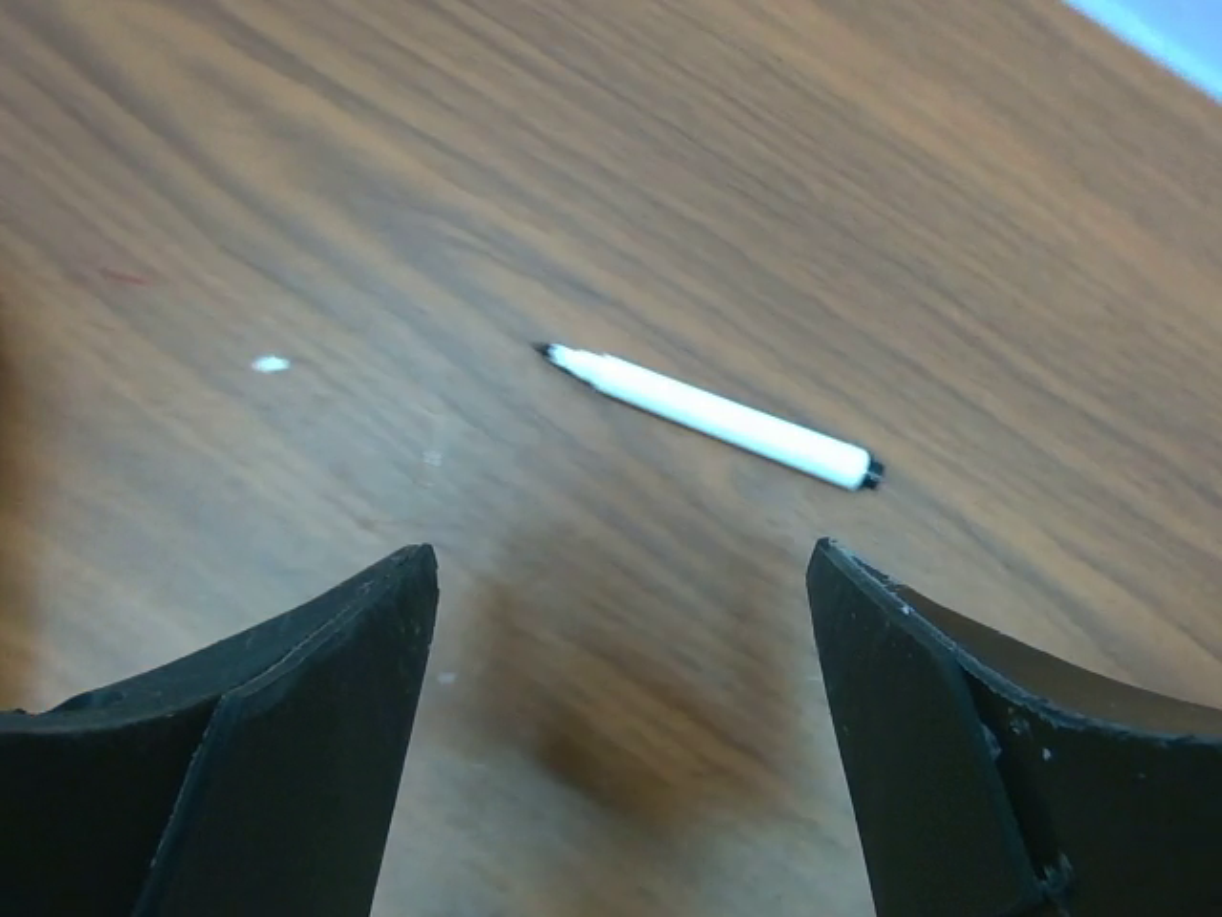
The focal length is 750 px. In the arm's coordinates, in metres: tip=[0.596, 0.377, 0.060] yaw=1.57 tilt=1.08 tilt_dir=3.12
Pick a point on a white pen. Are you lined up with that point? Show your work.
White pen: at (829, 459)
Where the gripper would land if it went straight down: (616, 570)
Gap right in the image ≈ 0.050 m
Gap up in the image ≈ 0.025 m
Image right, in the arm's axes = (cos(yaw), sin(yaw)) = (cos(1.57), sin(1.57)) = (0.001, 1.000)
Image up, in the arm's axes = (-sin(yaw), cos(yaw)) = (-1.000, 0.001)
Move = gap right · image right + gap up · image up = 0.050 · (0.001, 1.000) + 0.025 · (-1.000, 0.001) = (-0.025, 0.050) m
Target = tip + move = (0.596, 0.377) + (-0.025, 0.050) = (0.571, 0.427) m
Distance to move = √((-0.025)² + 0.050²) = 0.056 m
Lined up (within 0.02 m)? 0.056 ≥ 0.02, so no
